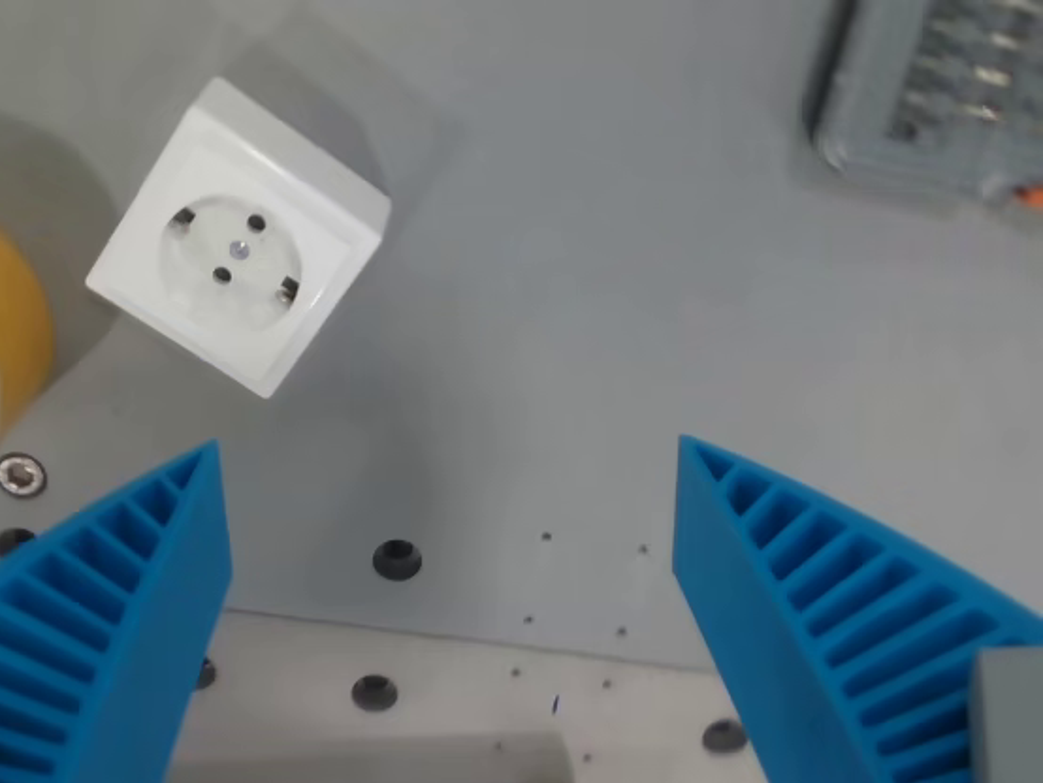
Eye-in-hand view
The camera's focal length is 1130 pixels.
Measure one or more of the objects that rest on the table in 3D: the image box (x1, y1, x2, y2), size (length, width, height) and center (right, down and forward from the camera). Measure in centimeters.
white power socket: [87, 79, 390, 397]; [6.3, 6.1, 5.0]; [-8.1, -4.7, 33.8] cm

